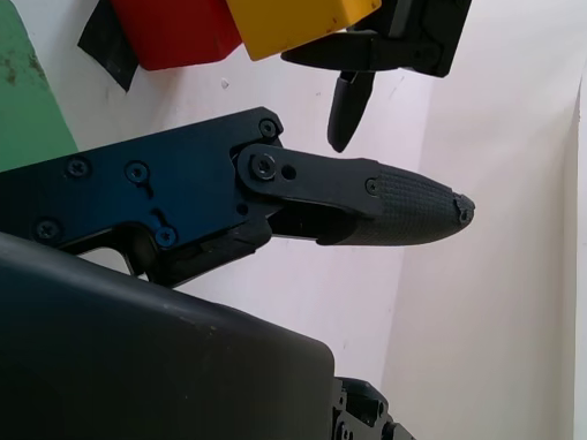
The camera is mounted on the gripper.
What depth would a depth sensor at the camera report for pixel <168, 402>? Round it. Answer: Approximately 6 centimetres.
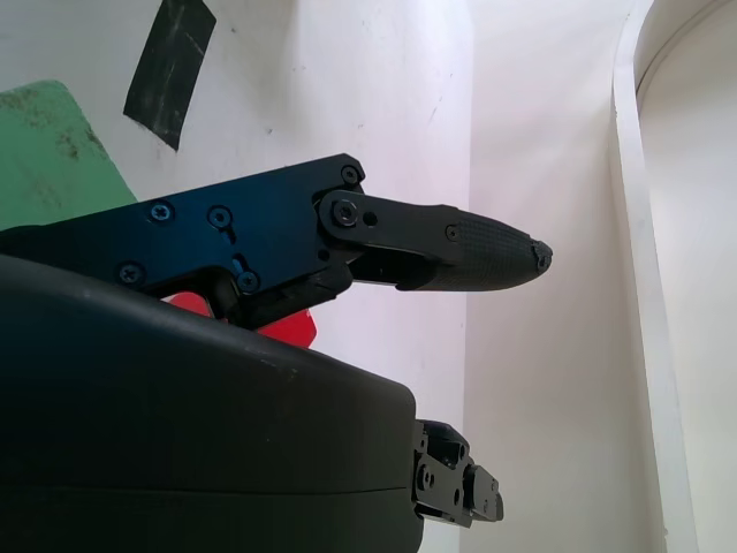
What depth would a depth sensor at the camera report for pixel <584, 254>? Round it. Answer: Approximately 69 centimetres.
